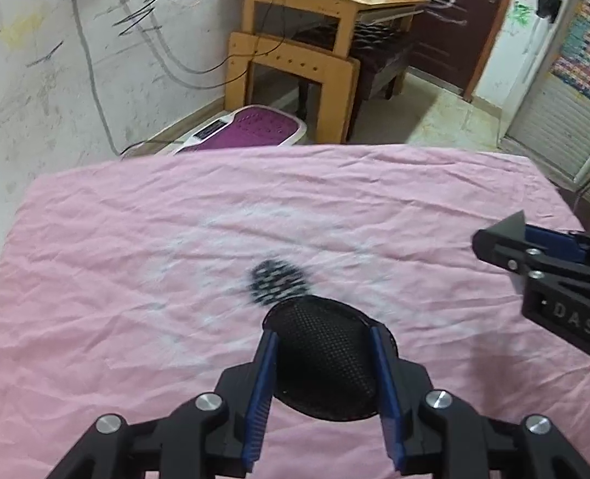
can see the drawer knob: NO
pixel of the pink tablecloth: column 129, row 275
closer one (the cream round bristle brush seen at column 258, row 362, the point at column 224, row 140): not in this picture
